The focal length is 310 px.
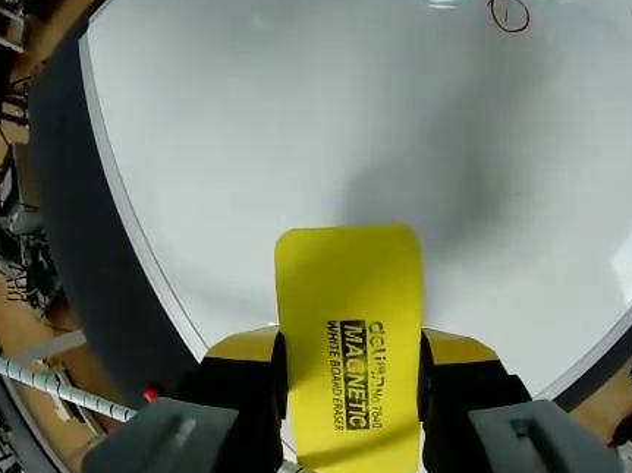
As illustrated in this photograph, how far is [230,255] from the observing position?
208 mm

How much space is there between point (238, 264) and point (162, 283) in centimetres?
7.4

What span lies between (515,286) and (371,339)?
0.450 ft

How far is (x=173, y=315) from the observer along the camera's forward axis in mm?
223

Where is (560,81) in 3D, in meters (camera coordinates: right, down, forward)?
(0.176, -0.109, 0.150)

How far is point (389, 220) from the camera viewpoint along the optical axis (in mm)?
185

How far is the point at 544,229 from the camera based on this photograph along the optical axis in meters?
0.164

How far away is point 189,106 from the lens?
0.208 m

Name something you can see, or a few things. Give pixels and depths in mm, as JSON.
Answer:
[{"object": "yellow eraser", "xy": [349, 280], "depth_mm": 96}]

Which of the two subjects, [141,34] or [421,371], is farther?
[141,34]

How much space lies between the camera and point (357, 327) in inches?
3.68

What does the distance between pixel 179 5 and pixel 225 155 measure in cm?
16.9

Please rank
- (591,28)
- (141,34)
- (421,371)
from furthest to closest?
1. (141,34)
2. (591,28)
3. (421,371)

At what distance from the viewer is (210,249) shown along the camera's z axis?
0.211 m

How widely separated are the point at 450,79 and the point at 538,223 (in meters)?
0.113

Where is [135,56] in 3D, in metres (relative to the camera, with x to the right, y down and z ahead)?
(-0.178, -0.160, 0.220)

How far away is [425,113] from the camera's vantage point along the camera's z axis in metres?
0.175

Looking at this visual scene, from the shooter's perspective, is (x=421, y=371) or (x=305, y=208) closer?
(x=421, y=371)
